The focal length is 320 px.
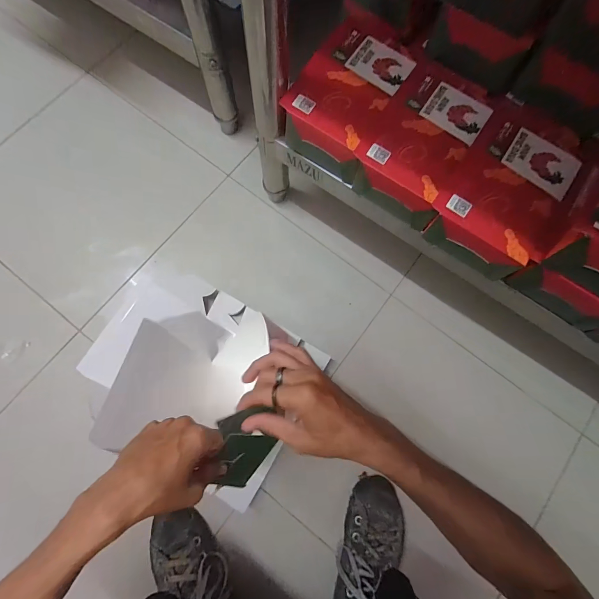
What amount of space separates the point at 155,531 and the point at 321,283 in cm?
50.7

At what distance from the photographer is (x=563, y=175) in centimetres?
38.5

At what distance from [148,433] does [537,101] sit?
0.57 meters

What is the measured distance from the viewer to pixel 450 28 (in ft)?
1.31

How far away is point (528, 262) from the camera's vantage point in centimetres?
36.0

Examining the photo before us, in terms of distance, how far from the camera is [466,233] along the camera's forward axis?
1.213 feet

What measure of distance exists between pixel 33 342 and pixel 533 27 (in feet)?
2.75

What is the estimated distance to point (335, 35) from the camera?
0.42 m

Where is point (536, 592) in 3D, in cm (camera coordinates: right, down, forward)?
(18.6, 23.0, 25.4)

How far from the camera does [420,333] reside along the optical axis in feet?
1.96

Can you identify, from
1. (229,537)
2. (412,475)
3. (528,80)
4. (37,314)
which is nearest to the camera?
(412,475)

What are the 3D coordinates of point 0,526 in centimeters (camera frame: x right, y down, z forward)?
(-48.0, 36.4, 51.9)

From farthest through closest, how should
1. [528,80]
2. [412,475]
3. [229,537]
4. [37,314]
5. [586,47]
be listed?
[37,314], [229,537], [528,80], [586,47], [412,475]

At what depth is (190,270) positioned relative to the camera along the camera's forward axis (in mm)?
644

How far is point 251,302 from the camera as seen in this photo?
683 mm

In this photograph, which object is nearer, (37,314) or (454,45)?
(454,45)

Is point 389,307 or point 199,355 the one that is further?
point 389,307

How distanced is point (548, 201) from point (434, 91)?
7.69 inches

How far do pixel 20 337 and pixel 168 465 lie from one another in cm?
49.1

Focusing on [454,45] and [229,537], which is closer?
[454,45]

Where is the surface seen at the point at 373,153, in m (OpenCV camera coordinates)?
(0.088, -0.174, 0.386)

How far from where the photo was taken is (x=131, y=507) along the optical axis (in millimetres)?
242

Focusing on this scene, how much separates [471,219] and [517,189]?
0.07 meters
